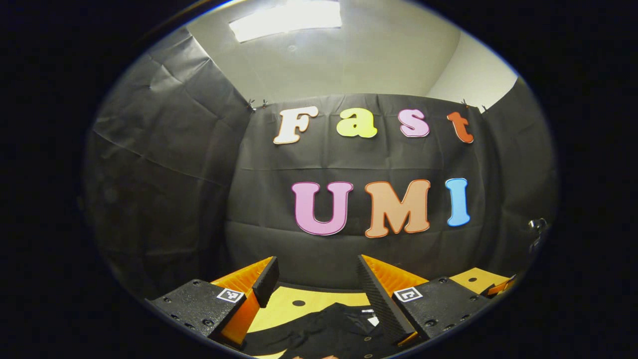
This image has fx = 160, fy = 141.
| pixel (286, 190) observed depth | 794 millimeters. |
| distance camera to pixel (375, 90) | 1777 millimeters. |
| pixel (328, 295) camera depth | 531 millimeters. |
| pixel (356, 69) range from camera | 1461 millimeters. |
